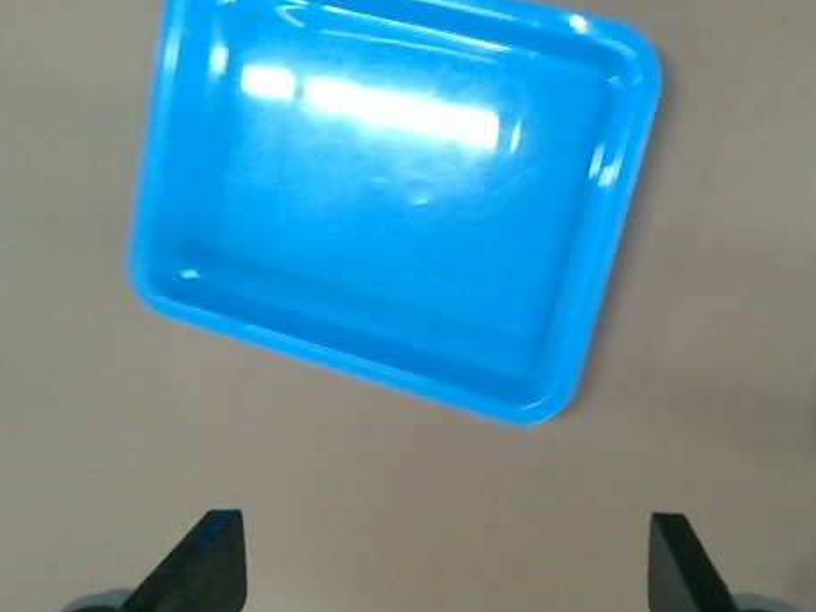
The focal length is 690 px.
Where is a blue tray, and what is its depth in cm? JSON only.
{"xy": [391, 162], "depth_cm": 47.9}
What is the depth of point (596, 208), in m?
0.446
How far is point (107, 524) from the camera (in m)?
0.568
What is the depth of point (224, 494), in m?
0.544
